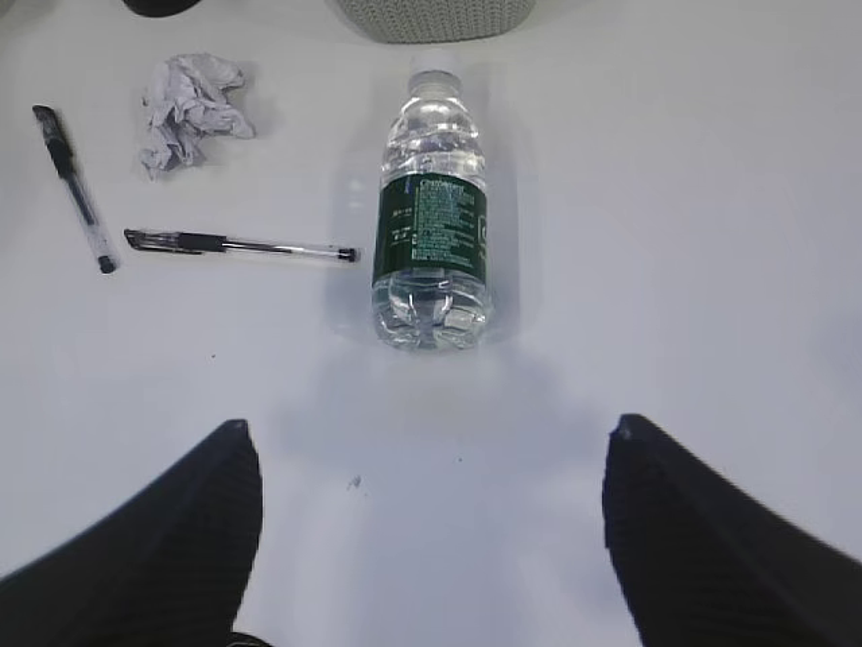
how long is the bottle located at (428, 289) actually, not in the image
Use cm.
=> 17.5 cm
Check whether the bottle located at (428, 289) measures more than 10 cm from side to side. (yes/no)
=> No
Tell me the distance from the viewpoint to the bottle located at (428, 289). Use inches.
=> 12.8 in
